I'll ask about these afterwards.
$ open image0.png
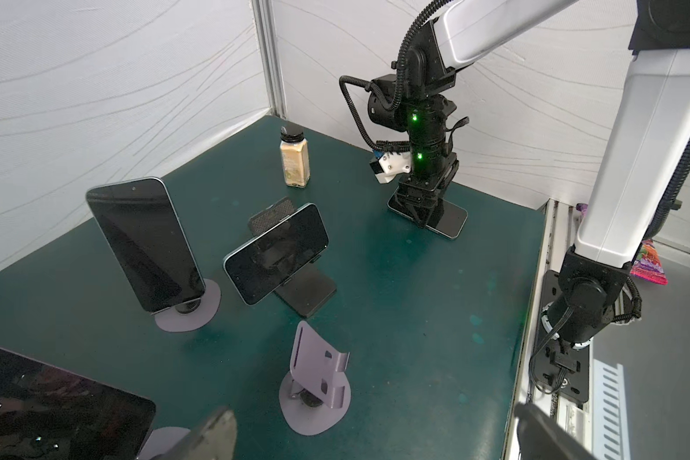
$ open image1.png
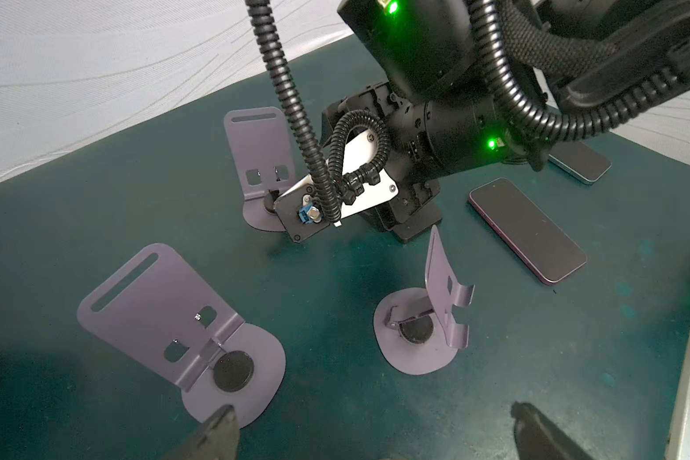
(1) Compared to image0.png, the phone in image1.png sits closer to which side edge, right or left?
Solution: right
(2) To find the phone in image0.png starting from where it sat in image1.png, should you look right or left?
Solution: left
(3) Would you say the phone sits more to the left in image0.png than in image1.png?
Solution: yes
